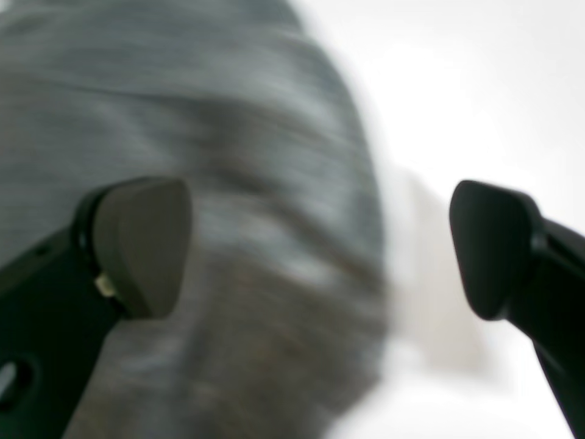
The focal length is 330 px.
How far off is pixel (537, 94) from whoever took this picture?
about 147 mm
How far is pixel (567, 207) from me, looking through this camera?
about 138 mm
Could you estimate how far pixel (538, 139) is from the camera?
about 144 mm
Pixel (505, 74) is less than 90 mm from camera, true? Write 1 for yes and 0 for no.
0
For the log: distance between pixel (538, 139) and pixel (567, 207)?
about 33 mm
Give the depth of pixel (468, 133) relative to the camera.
about 152 mm
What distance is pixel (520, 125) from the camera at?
about 147 mm
